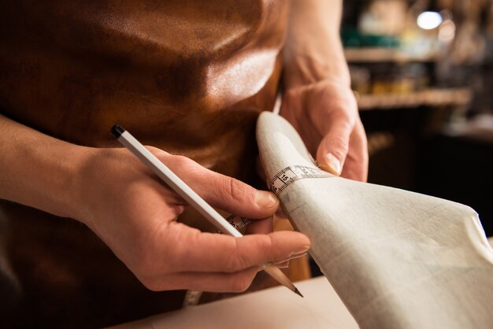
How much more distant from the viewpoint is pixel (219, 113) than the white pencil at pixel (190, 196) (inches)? 5.3
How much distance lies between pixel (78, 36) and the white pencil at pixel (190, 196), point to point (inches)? 6.7
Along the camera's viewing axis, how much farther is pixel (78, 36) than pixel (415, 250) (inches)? 3.1
